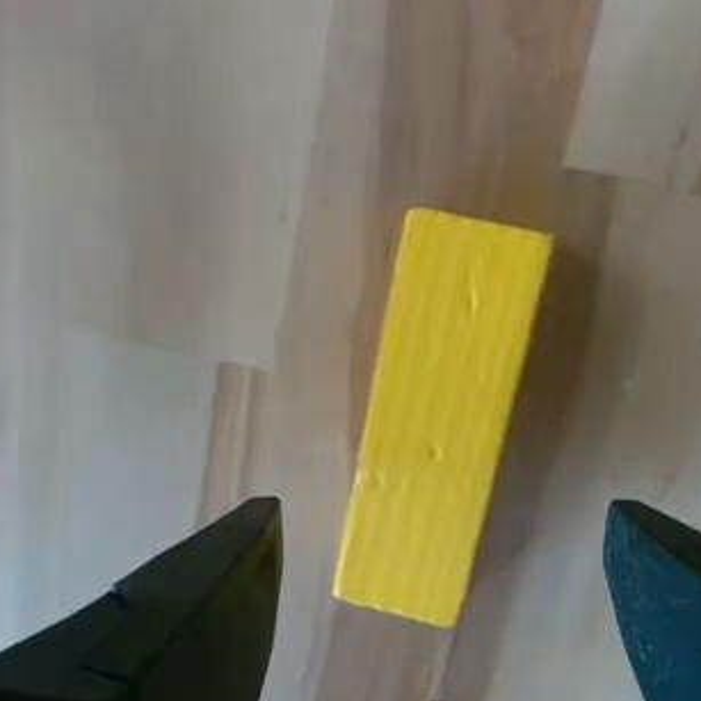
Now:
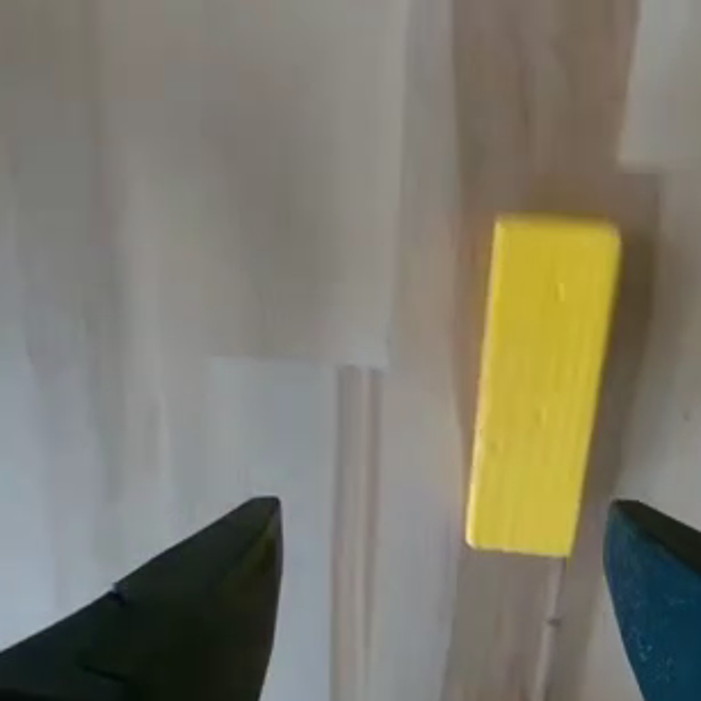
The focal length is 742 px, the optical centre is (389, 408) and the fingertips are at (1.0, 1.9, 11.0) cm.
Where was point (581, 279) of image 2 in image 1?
[498, 288]
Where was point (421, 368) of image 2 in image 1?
[310, 377]
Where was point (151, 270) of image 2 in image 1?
[17, 225]
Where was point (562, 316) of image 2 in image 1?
[473, 330]
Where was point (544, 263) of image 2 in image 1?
[457, 263]
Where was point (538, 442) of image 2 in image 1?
[428, 482]
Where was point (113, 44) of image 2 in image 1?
out of view
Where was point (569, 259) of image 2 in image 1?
[487, 261]
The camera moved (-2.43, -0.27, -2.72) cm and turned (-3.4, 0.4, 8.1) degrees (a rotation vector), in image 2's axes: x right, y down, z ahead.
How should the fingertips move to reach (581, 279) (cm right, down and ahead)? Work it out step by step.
Match in image 1: (498, 288)
Lens distortion: small
Corrected for the turn = (498, 288) rotated by (3.4, -0.4, -8.1) degrees = (473, 229)
Shift in x = 473 − 581 = -108 px
Pixels from centre = 473 − 389 = 84 px
Depth = (focal length × move right − pixels from centre × move ahead) ÷ shift = (742 × (-2.43) − 84 × (-2.72)) ÷ (-108) = (-1803.06 − (-228.48)) ÷ (-108) = -1574.58 ÷ (-108) = 14.6 cm
Right of the camera = (x − centre x) × depth ÷ focal length = (581 − 389) × 14.6 ÷ 742 = 3.8 cm
Down from the camera = (y − centre y) × depth ÷ focal length = (279 − 408) × 14.6 ÷ 742 = -2.5 cm
From the fingertips = (right, down, depth) − fingertips = (3.8, -2.5, 14.6) − (1.0, 1.9, 11.0) = (2.8, -4.4, 3.6) cm
Is that point where the fingertips would close? no
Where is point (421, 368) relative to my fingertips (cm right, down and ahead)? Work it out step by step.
Match in image 1: (310, 377)
Lens distortion: small
Corrected for the turn = (310, 377) rotated by (3.4, -0.4, -8.1) degrees = (298, 345)
Shift in x = 298 − 421 = -123 px
Pixels from centre = 298 − 389 = -91 px
Depth = (focal length × move right − pixels from centre × move ahead) ÷ shift = (742 × (-2.43) − (-91) × (-2.72)) ÷ (-123) = (-1803.06 − 247.52) ÷ (-123) = -2050.58 ÷ (-123) = 16.7 cm
Right of the camera = (x − centre x) × depth ÷ focal length = (421 − 389) × 16.7 ÷ 742 = 0.7 cm
Down from the camera = (y − centre y) × depth ÷ focal length = (368 − 408) × 16.7 ÷ 742 = -0.9 cm
From the fingertips = (right, down, depth) − fingertips = (0.7, -0.9, 16.7) − (1.0, 1.9, 11.0) = (-0.3, -2.8, 5.7) cm
Is that point where the fingertips would close? no
